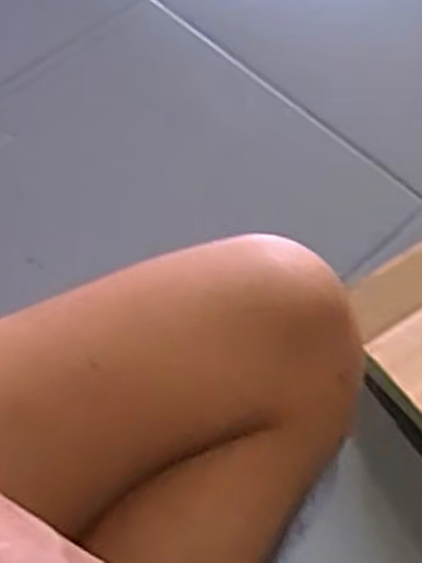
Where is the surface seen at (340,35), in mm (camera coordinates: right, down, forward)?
(156, -296, 980)

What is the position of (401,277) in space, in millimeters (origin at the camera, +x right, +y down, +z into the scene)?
(166, -4, 735)

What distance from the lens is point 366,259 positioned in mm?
746

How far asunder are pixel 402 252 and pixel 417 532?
242 millimetres

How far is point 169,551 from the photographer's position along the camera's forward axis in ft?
1.486

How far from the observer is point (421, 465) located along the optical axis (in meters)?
0.629

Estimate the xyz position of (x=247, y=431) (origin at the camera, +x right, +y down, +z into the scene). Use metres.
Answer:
(0.020, 0.084, 0.480)

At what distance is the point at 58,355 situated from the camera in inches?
19.04

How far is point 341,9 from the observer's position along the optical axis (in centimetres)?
99.1

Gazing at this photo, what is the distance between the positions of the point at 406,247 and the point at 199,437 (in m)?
0.352

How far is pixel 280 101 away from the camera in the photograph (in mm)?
838

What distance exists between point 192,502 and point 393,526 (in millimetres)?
227

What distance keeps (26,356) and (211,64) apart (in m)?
0.482

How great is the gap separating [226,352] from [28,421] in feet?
0.396

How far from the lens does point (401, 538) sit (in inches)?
24.57

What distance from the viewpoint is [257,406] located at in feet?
1.560

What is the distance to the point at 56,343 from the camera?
0.488 metres
